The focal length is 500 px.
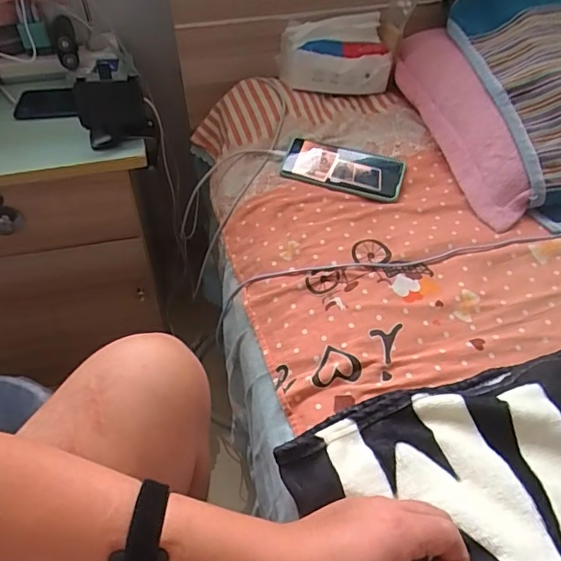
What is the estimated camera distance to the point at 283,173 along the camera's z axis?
708mm

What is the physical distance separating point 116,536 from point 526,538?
275mm

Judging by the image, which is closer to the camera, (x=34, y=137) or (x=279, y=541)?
(x=279, y=541)

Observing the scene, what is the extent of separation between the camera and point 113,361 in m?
0.417

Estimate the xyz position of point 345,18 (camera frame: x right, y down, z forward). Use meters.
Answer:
(0.106, -0.423, 0.842)

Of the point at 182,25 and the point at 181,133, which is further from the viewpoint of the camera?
the point at 181,133

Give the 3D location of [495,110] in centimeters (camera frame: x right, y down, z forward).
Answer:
(28.6, -22.5, 68.6)

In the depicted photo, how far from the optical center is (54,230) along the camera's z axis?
0.719m

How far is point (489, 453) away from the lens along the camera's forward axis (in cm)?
39.3

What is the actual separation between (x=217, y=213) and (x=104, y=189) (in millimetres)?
157

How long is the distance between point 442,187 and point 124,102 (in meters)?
0.438

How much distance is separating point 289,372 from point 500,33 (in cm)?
59.1

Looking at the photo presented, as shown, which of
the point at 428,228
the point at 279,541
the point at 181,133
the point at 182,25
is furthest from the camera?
the point at 181,133

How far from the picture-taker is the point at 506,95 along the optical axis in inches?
27.21

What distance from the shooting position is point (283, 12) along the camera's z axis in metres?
0.845

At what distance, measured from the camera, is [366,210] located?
662 millimetres

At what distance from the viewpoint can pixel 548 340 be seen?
53.3 centimetres

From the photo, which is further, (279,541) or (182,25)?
(182,25)

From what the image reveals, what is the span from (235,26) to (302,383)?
0.623m

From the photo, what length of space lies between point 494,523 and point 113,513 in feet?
0.867

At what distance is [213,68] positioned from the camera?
0.863 metres

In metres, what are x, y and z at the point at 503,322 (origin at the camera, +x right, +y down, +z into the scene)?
(0.242, 0.046, 0.548)

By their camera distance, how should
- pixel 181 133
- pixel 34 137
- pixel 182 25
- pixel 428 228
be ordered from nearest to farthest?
1. pixel 428 228
2. pixel 34 137
3. pixel 182 25
4. pixel 181 133
